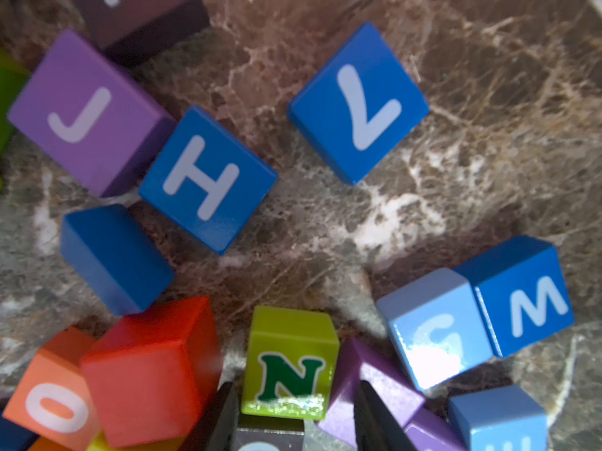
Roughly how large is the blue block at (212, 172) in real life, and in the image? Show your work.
Actual span: about 2.9 cm
Edges: (176, 222), (237, 139)
Apparent span = sqrt((237 - 176)^2 + (222 - 139)^2) = 103 px
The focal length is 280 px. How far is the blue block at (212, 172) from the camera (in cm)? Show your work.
Distance from the camera = focal length * actual span / apparent span = 280 * 2.9 / 103 = 7.9 cm
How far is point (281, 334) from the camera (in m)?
0.087
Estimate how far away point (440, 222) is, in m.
0.102
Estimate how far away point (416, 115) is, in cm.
7.9
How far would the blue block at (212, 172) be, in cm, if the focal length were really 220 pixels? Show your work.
Distance from the camera = focal length * actual span / apparent span = 220 * 2.9 / 103 = 6.2 cm
